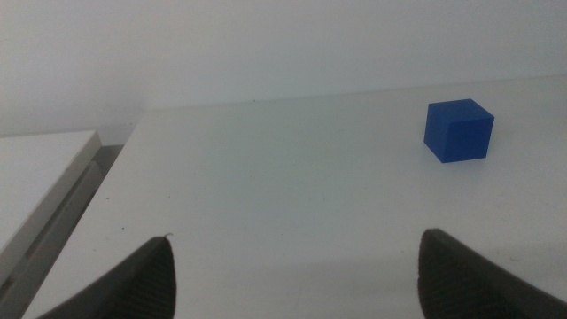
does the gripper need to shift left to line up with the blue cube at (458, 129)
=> No.
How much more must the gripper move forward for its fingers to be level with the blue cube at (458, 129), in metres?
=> 0.296 m.
